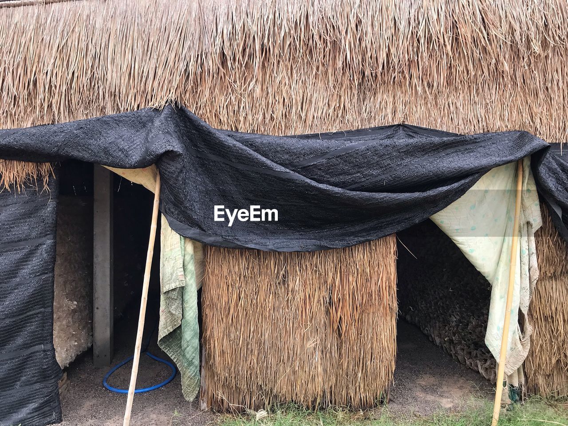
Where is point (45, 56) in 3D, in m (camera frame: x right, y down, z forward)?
(-1.34, -0.88, 2.12)

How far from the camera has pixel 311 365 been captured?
218 cm

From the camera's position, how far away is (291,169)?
2018mm

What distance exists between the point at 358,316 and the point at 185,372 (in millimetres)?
1018

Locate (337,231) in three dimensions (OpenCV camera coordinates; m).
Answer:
(0.30, 0.10, 2.08)

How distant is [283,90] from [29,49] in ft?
4.80

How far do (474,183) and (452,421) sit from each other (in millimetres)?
1343

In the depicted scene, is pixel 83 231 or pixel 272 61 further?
pixel 83 231

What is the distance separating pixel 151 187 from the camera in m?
2.10

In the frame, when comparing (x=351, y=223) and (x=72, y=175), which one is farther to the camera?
(x=72, y=175)

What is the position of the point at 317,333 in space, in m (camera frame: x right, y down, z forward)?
(0.19, 0.70, 2.17)

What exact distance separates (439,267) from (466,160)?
134 cm

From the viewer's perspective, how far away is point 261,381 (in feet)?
7.18

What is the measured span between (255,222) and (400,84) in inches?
44.5

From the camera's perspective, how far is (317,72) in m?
2.12

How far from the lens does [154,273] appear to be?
4332 mm

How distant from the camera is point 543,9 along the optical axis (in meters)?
2.14

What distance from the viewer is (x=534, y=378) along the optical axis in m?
2.32

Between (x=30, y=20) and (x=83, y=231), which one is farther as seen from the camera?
(x=83, y=231)

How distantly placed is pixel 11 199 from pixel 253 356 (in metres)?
1.61

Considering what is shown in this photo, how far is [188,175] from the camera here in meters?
1.97
